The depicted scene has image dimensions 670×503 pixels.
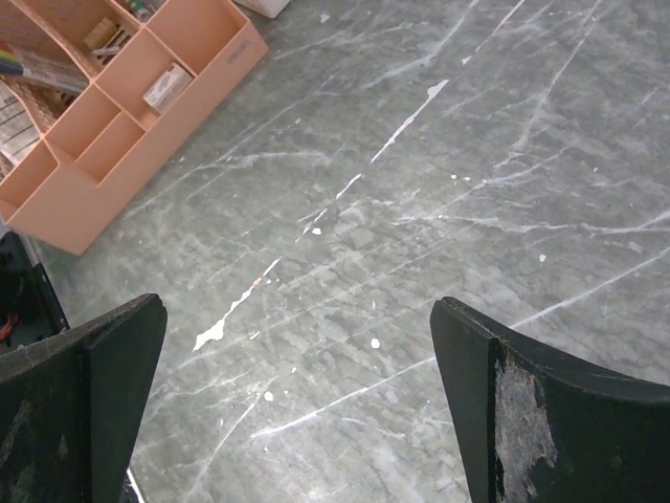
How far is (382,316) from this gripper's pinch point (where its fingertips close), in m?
0.203

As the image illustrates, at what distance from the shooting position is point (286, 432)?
339mm

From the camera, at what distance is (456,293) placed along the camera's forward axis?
1.081 ft

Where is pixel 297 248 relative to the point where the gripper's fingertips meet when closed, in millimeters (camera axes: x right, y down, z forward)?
(-20, -20, 247)

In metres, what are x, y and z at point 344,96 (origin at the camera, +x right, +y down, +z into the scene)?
(0.009, -0.150, 0.441)

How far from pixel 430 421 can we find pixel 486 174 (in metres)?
0.188

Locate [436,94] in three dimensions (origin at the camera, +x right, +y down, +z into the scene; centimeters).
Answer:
(8.8, -13.7, 40.1)

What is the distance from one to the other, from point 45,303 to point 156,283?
0.155 meters

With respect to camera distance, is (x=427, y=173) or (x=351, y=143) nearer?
(x=427, y=173)

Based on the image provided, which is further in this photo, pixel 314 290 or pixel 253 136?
pixel 253 136

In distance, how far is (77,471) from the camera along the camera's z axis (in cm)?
9.3

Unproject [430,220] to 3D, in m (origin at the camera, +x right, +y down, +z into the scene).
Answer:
(0.074, -0.024, 0.358)

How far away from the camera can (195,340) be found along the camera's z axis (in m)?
0.402

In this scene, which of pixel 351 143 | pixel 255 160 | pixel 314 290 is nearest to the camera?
pixel 314 290

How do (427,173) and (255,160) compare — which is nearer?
(427,173)

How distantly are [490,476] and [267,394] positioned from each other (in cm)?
27.7

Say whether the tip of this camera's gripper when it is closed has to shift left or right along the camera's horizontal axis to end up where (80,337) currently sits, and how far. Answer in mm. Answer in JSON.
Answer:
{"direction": "left", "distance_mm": 45}

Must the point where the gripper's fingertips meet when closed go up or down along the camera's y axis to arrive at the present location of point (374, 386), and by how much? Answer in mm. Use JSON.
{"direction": "down", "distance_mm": 78}

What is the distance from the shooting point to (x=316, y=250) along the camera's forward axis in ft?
1.273

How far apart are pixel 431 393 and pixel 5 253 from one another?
1.754 feet

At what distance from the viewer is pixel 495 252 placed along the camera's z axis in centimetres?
33.0

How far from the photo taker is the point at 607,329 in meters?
0.287

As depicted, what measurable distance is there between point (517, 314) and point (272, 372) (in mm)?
188

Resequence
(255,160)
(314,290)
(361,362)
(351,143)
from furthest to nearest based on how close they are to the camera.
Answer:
1. (255,160)
2. (351,143)
3. (314,290)
4. (361,362)

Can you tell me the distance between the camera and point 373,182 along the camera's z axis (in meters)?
0.392

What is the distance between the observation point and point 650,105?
328 mm

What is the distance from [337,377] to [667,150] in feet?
0.906
